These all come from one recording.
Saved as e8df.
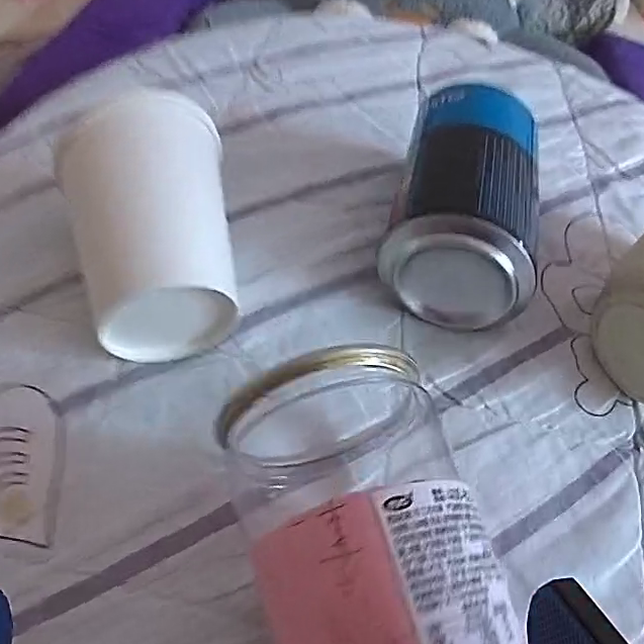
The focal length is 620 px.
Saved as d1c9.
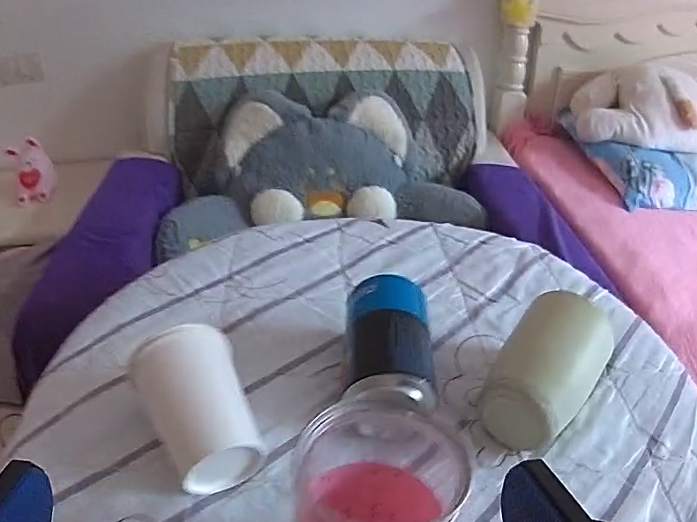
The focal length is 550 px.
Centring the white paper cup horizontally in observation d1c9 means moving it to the right.
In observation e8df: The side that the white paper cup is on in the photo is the left.
